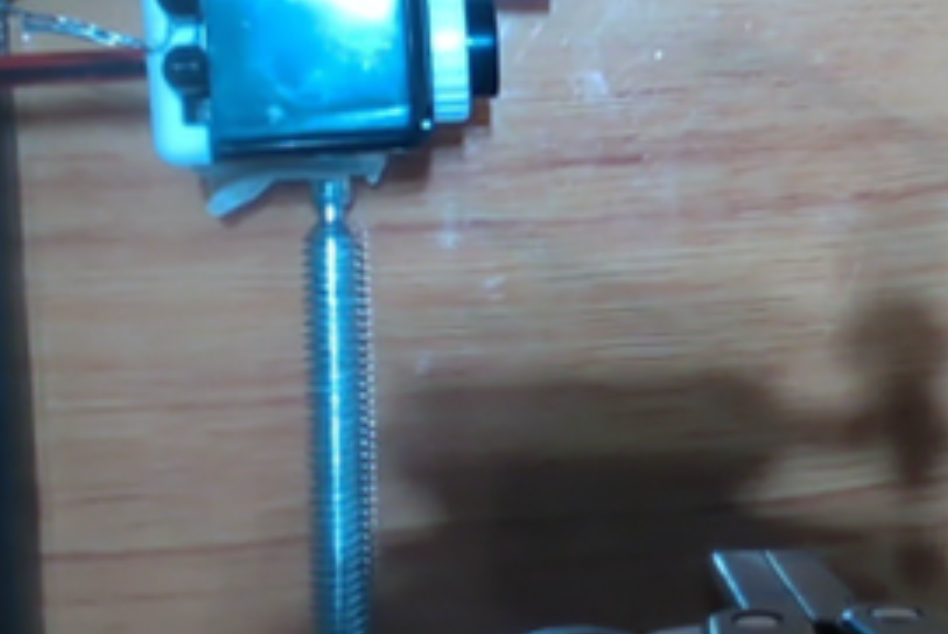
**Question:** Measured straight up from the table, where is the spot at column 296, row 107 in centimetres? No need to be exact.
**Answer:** 8 centimetres.

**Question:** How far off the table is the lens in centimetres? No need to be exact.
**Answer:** 41 centimetres.

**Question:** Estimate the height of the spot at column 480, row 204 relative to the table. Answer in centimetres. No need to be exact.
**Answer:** 0 centimetres.

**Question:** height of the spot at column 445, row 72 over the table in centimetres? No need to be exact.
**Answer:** 7 centimetres.

